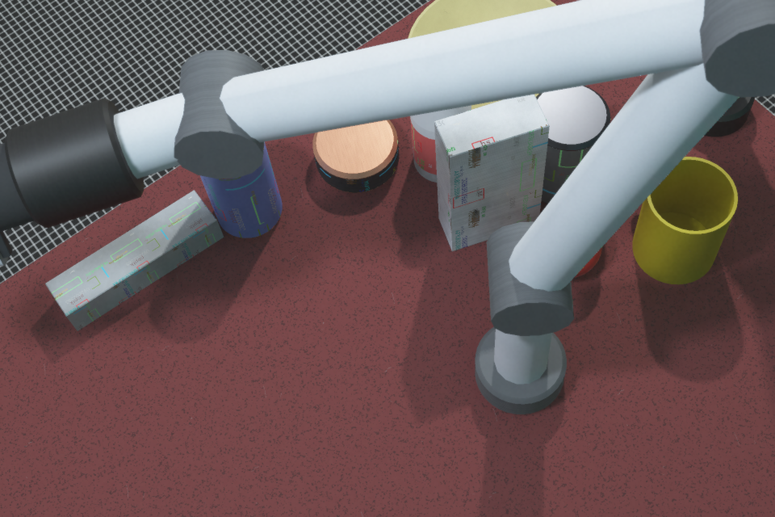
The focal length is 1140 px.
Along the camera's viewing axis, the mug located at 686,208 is 1.093 m out.
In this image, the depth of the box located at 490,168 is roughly 0.991 m.
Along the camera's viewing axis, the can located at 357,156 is 1.121 m out.
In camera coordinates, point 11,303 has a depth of 1.111 m.
